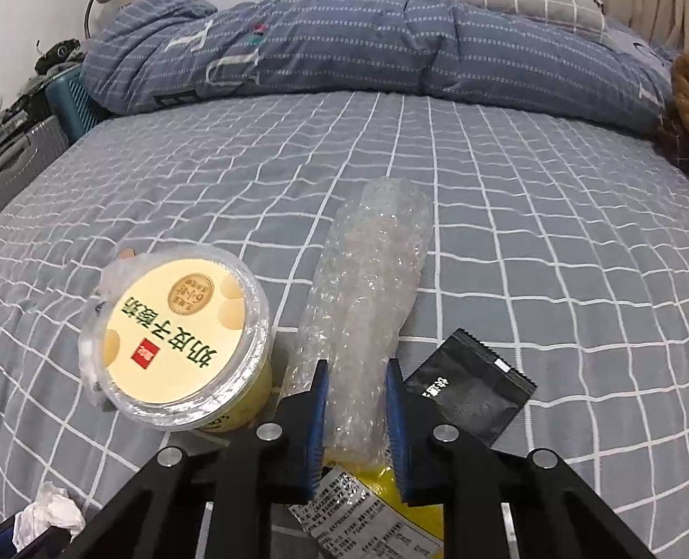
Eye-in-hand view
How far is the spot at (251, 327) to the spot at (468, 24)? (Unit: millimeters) roughly 660 millimeters
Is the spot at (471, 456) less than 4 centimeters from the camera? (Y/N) N
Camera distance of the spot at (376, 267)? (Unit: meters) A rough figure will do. 0.13 meters from the camera.
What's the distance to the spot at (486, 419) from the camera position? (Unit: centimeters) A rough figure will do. About 14 centimeters.
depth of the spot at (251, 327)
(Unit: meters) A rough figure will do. It's about 0.12 meters away.
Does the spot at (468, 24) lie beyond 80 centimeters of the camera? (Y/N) N
